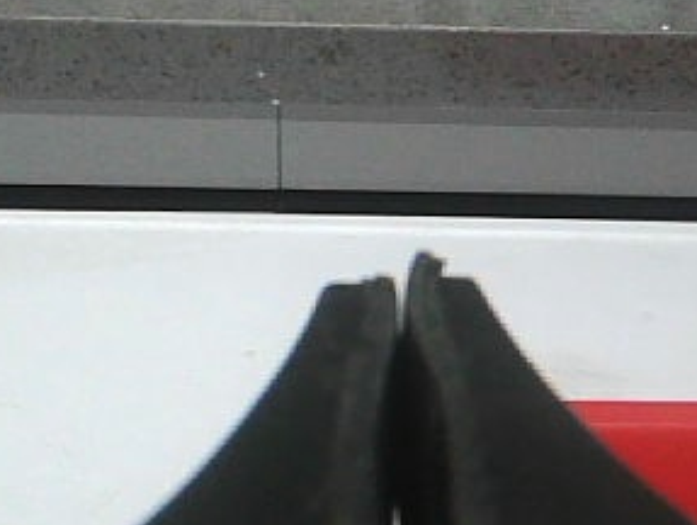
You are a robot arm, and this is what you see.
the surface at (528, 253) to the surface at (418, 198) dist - 69 mm
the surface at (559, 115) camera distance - 556 mm
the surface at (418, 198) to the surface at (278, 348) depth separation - 105 mm
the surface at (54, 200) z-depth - 602 mm
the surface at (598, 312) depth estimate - 507 mm
